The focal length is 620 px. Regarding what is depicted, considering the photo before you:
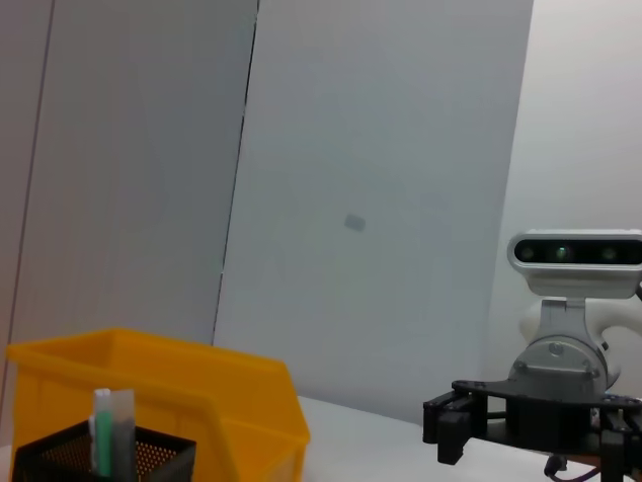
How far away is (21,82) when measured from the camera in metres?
0.545

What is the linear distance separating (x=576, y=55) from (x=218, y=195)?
1592 millimetres

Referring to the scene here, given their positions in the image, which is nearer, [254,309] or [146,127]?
[146,127]

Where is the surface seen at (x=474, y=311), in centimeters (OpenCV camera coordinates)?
(21.1, 9.7, 85.5)

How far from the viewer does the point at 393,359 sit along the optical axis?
883 millimetres

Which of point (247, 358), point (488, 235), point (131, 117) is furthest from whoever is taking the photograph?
point (488, 235)

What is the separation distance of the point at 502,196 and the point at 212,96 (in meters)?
0.421

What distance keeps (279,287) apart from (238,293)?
68mm

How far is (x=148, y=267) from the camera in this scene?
0.766 meters

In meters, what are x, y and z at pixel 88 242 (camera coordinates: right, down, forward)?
(-0.247, 0.002, 0.657)

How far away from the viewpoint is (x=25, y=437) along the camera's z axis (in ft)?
1.594

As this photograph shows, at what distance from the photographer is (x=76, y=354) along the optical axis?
1.816 feet

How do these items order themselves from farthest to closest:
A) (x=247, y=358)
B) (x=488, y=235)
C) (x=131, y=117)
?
(x=488, y=235), (x=131, y=117), (x=247, y=358)

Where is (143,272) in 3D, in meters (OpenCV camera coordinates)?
(-0.218, 0.039, 0.758)

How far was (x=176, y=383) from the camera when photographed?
580 mm

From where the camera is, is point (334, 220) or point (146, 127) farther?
point (334, 220)

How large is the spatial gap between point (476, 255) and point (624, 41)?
1516mm

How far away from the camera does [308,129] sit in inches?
36.54

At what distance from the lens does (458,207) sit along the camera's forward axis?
866 millimetres

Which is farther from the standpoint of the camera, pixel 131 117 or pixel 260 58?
pixel 260 58

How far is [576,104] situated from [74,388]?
1941mm

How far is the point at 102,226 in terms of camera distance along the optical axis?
675mm

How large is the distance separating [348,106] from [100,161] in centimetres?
39.2
